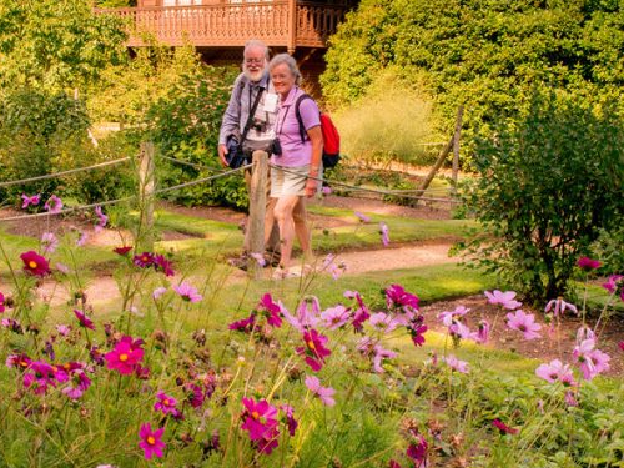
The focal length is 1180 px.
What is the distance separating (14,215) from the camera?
30.3ft

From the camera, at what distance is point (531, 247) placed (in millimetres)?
6282

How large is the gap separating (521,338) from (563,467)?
2699mm

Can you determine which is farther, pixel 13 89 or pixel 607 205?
pixel 13 89

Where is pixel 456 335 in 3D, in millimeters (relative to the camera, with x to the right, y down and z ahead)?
(311, 218, 2541)

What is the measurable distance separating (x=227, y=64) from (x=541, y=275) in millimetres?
20308

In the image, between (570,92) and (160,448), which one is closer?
(160,448)

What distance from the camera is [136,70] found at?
1627cm

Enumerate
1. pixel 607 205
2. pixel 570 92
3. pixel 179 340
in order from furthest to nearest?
1. pixel 570 92
2. pixel 607 205
3. pixel 179 340

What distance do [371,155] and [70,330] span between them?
40.0ft

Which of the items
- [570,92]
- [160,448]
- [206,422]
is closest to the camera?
[160,448]

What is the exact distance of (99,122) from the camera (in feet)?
53.5

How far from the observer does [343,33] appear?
19.2 meters

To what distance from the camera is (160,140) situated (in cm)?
1051

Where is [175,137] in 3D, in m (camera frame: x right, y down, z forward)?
(-1.22, -0.86, 10.54)

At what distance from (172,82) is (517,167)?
21.8ft

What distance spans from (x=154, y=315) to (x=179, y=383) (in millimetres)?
469

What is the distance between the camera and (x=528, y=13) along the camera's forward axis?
15949 mm

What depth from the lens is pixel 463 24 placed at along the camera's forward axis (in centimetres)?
1648

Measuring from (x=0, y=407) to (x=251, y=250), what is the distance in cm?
458

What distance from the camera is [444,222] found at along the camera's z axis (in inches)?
396

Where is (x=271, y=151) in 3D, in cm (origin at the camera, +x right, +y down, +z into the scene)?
(-23, -48, 679)
